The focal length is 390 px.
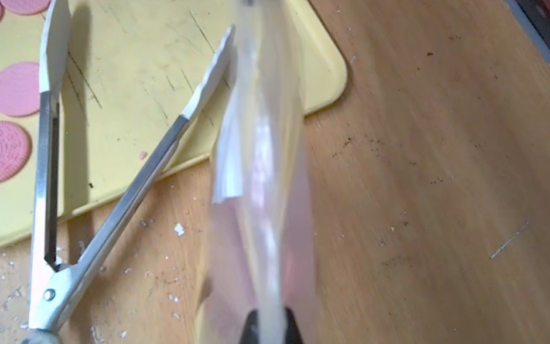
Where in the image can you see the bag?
(264, 149)

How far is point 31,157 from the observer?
270mm

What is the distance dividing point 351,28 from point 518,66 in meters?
0.17

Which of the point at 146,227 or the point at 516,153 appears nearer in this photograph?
the point at 146,227

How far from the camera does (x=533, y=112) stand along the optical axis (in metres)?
0.37

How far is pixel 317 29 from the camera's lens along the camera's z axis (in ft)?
1.13

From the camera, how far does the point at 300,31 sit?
0.35 meters

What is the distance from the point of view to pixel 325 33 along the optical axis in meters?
0.34

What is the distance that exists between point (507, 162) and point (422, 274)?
0.13 metres

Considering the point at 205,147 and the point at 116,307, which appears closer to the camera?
the point at 116,307

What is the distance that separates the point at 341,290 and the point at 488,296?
110 mm

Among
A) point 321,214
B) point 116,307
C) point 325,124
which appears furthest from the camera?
point 325,124

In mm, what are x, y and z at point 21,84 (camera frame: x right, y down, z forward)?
(-190, -62, 281)

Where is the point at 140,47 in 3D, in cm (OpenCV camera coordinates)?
(-11.2, -9.8, 31.3)

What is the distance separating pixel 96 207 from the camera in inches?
10.53

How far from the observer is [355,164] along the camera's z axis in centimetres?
31.9

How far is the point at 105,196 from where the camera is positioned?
27.1 centimetres

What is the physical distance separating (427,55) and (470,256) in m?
0.17
